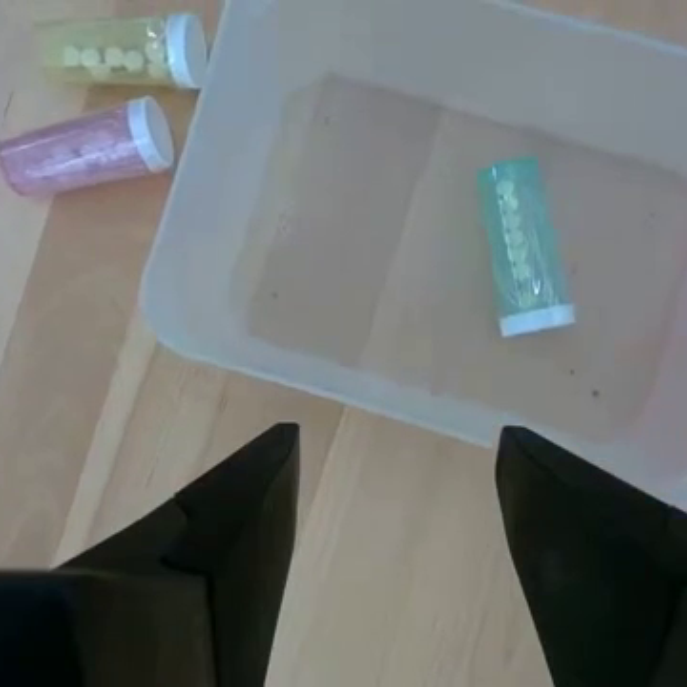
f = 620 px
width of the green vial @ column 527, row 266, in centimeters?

around 2.3 cm

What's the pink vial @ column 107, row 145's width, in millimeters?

around 25 mm

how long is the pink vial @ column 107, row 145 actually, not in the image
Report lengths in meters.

around 0.066 m

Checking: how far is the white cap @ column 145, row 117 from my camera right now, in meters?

around 0.232 m

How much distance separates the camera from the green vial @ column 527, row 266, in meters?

around 0.222 m

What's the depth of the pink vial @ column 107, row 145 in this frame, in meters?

around 0.234 m

